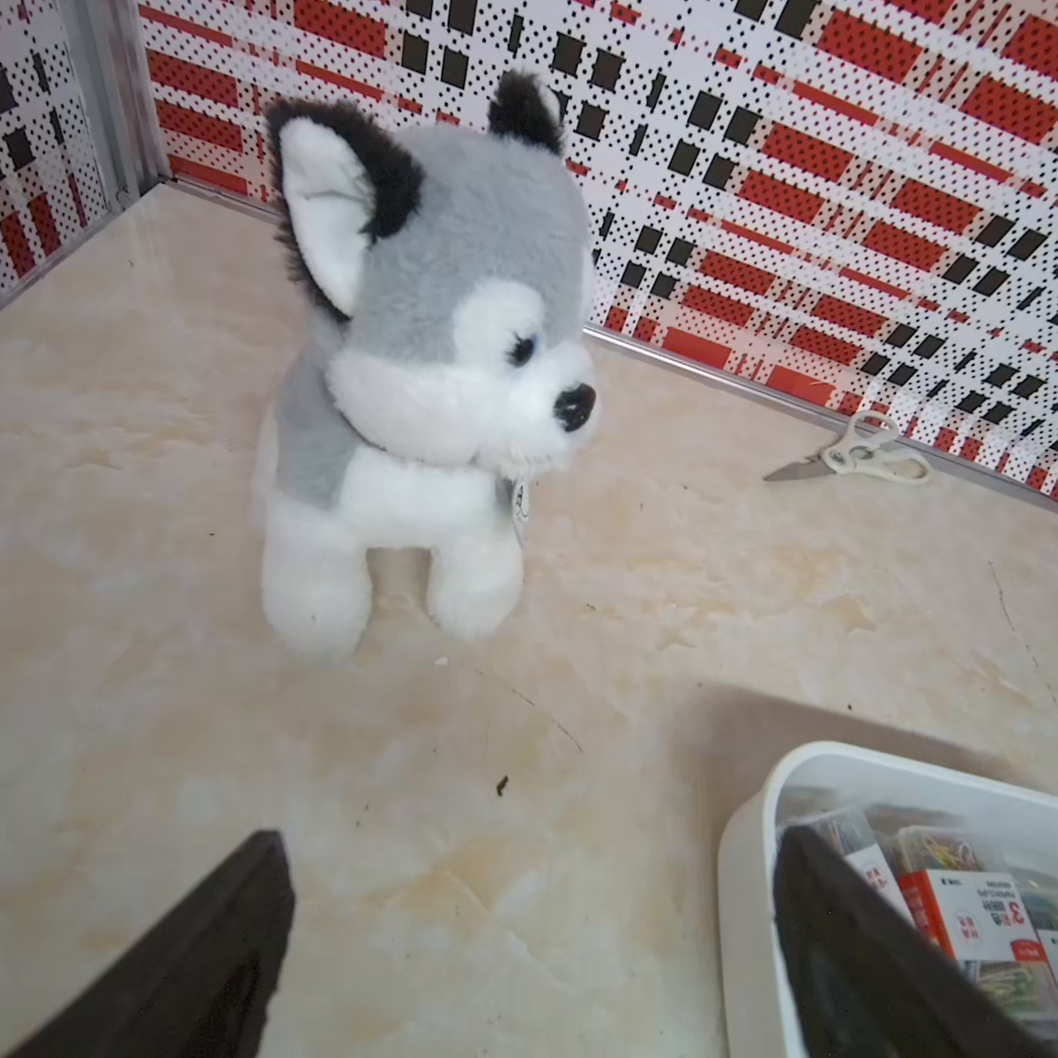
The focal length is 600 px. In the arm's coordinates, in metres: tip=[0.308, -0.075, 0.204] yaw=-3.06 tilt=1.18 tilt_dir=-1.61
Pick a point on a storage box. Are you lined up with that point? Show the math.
Storage box: at (750, 915)
Going straight down, the gripper lands at: (391, 972)
Error right in the picture ≈ 0.139 m
Error up in the picture ≈ 0.018 m
Picture right, in the arm's axes = (cos(yaw), sin(yaw)) = (cos(-3.06), sin(-3.06)) = (-0.997, -0.082)
Picture up, in the arm's axes = (-sin(yaw), cos(yaw)) = (0.082, -0.997)
Move = error right × picture right + error up × picture up = 0.139 × (-0.997, -0.082) + 0.018 × (0.082, -0.997) = (-0.137, -0.029) m
New position = tip + move = (0.308, -0.075) + (-0.137, -0.029) = (0.171, -0.104) m
Length of the move = √((-0.137)² + (-0.029)²) = 0.140 m
Lined up (within 0.02 m)? 0.140 ≥ 0.02, so no
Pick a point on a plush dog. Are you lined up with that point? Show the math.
Plush dog: at (432, 386)
Going straight down, the gripper lands at: (391, 972)
Error right in the picture ≈ -0.025 m (as if seen from straight overhead; perspective puts the point's pixel right of the landing spot)
Error up in the picture ≈ 0.136 m
Picture right, in the arm's axes = (cos(yaw), sin(yaw)) = (cos(-3.06), sin(-3.06)) = (-0.997, -0.082)
Picture up, in the arm's axes = (-sin(yaw), cos(yaw)) = (0.082, -0.997)
Move = error right × picture right + error up × picture up = -0.025 × (-0.997, -0.082) + 0.136 × (0.082, -0.997) = (0.036, -0.134) m
New position = tip + move = (0.308, -0.075) + (0.036, -0.134) = (0.344, -0.209) m
Length of the move = √(0.036² + (-0.134)²) = 0.139 m
Lined up (within 0.02 m)? 0.139 ≥ 0.02, so no
